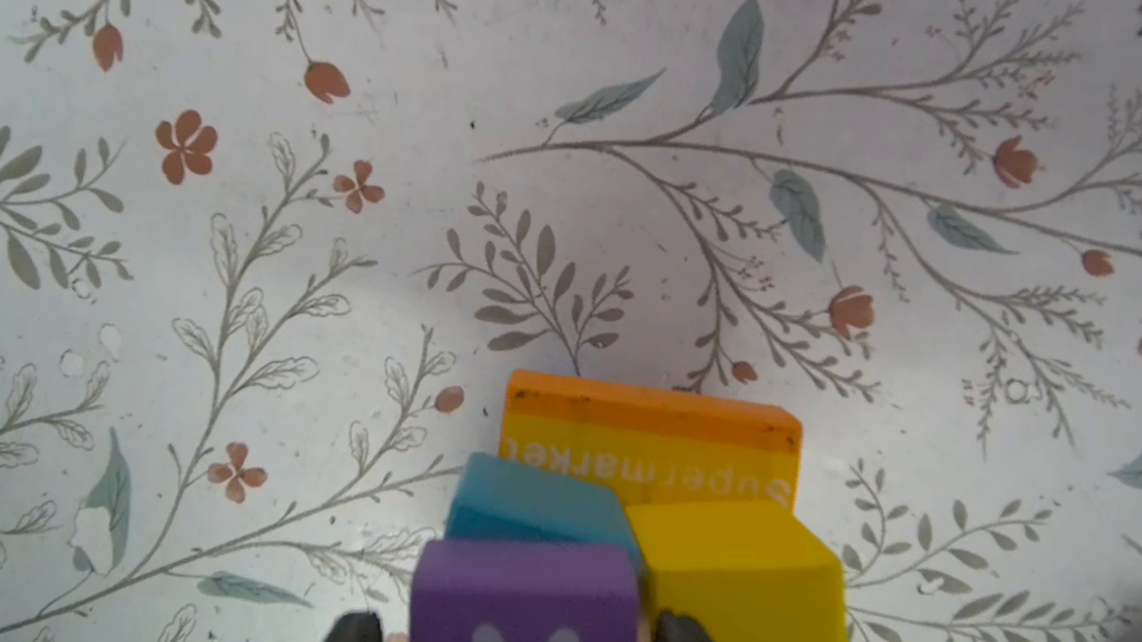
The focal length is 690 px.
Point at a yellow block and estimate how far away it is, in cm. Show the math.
Location: (659, 443)
Edges: (502, 427), (798, 469)
Apparent size = √((798 - 502)² + (469 - 427)²) = 299 px
True size ≈ 5.7 cm
Depth = focal length × true size / apparent size = 690 × 5.7 / 299 = 13.2 cm
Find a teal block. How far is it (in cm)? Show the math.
Location: (515, 503)
Edges: (457, 494), (629, 527)
Apparent size = √((629 - 457)² + (527 - 494)²) = 175 px
True size ≈ 2.8 cm
Depth = focal length × true size / apparent size = 690 × 2.8 / 175 = 11.0 cm
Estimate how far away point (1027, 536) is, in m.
0.174
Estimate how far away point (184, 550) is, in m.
0.179
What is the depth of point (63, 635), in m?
0.180
